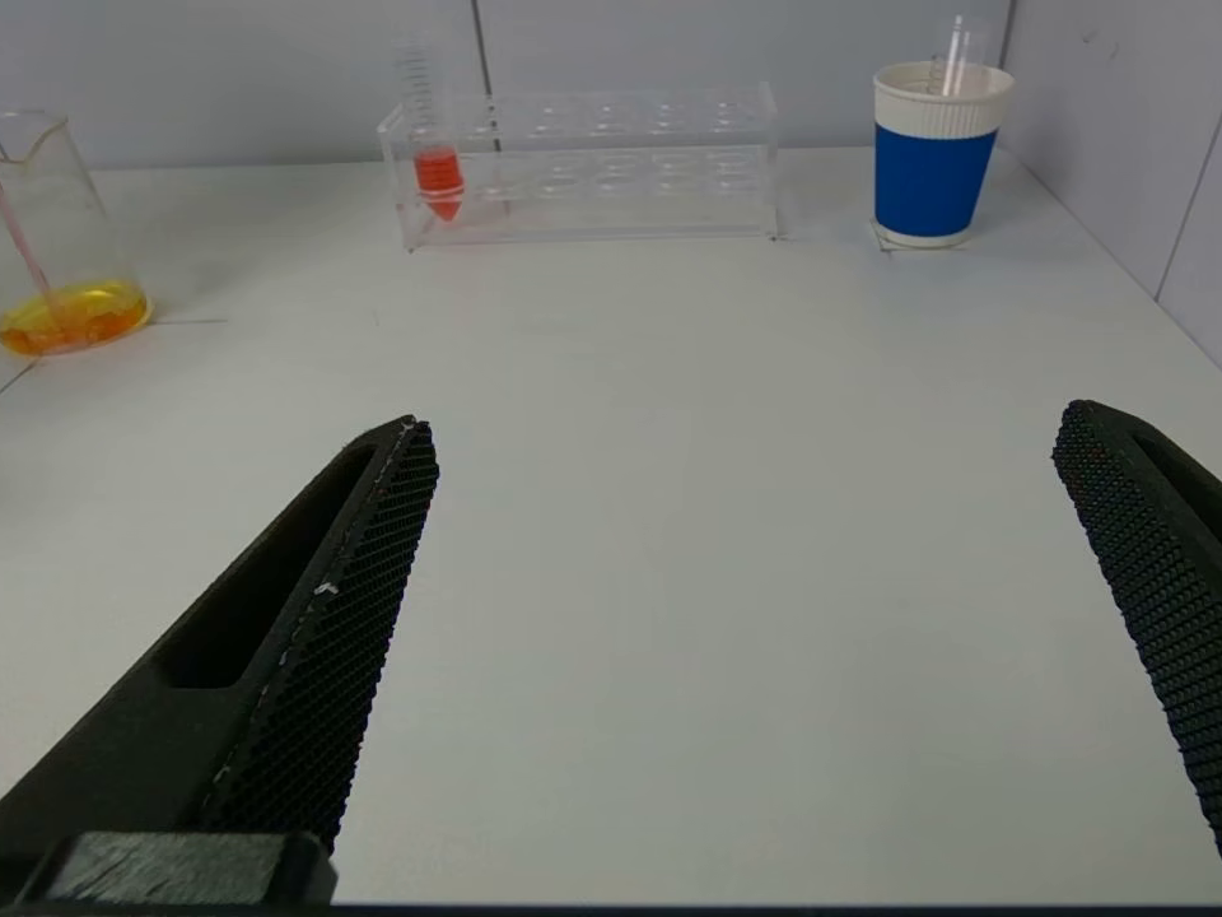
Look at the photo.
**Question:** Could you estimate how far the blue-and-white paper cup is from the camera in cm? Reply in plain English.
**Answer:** Roughly 45.0 centimeters from the viewpoint.

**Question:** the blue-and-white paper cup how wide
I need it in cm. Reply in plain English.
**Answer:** Probably around 6.3 centimeters.

